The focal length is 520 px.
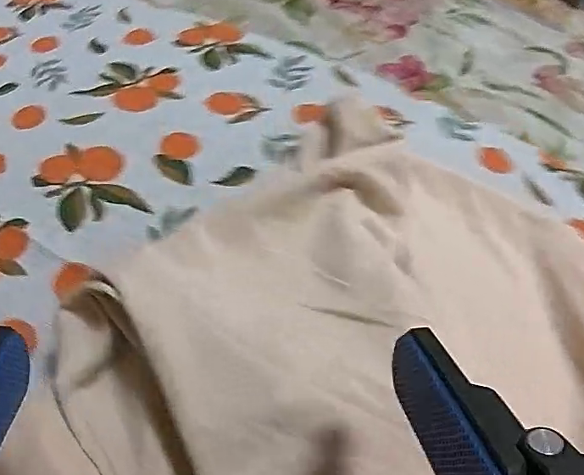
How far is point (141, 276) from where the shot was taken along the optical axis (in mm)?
168

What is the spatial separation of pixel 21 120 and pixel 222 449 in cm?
20.5

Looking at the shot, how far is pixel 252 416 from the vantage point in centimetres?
15.0

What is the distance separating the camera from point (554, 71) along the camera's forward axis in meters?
0.88

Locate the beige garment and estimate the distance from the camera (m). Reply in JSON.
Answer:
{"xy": [300, 294], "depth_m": 0.179}

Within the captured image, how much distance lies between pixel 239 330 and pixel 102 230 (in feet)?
0.28

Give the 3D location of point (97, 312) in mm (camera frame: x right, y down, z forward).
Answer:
(-66, 27, 173)

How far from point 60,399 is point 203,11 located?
2.658ft

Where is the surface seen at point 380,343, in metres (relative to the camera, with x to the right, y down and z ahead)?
(0.030, 0.035, 0.171)

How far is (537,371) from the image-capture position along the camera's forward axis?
19.6 cm

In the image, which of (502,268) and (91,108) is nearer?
(502,268)

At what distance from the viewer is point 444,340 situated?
199mm

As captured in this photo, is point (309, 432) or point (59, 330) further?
point (59, 330)

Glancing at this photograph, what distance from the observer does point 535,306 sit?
0.707ft

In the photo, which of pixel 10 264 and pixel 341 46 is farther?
pixel 341 46

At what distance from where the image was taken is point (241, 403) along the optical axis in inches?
5.97

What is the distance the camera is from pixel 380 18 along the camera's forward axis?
895 millimetres

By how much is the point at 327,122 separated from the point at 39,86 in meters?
0.17
